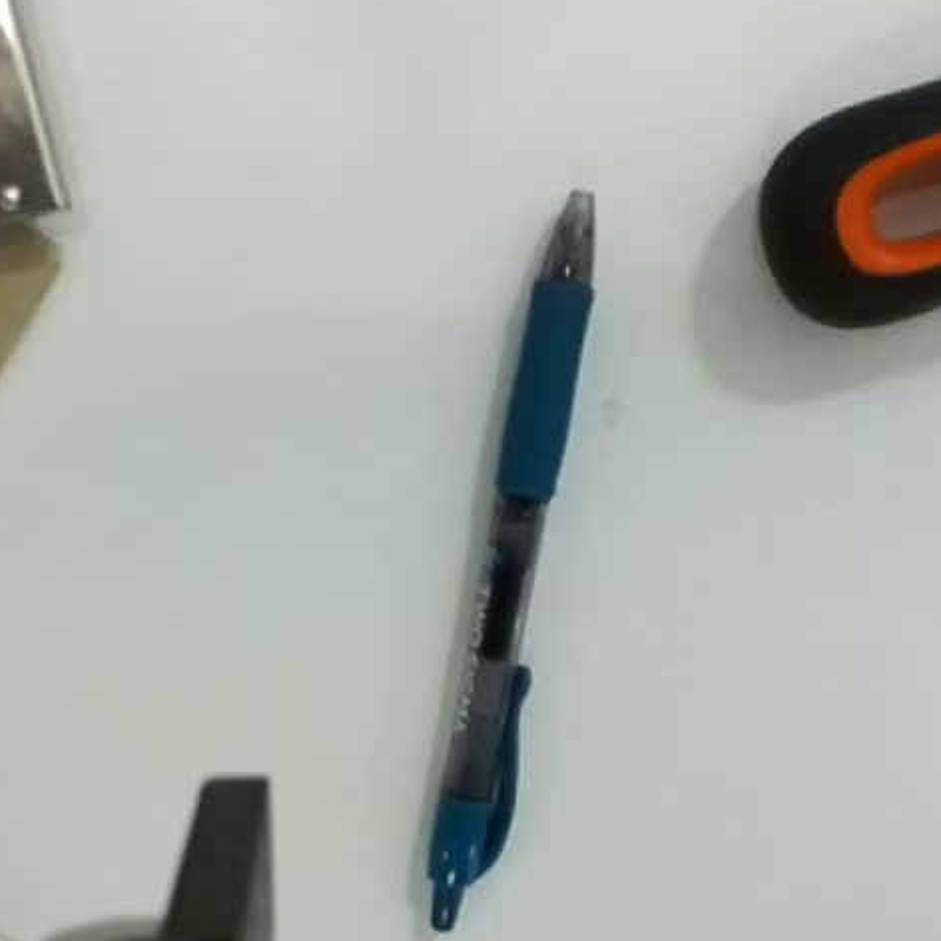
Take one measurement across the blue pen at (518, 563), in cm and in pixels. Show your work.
True size ≈ 14.2 cm
Endpoints: (454, 926), (584, 192)
Apparent size = √((584 - 454)² + (926 - 192)²) = 745 px
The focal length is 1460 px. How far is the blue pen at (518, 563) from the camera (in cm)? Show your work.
Depth = focal length × true size / apparent size = 1460 × 14.2 / 745 = 27.8 cm
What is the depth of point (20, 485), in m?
0.268
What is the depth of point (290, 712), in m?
0.283
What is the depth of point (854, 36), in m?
0.259
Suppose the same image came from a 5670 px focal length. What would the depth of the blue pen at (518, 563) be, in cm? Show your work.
Depth = focal length × true size / apparent size = 5670 × 14.2 / 745 = 108.1 cm
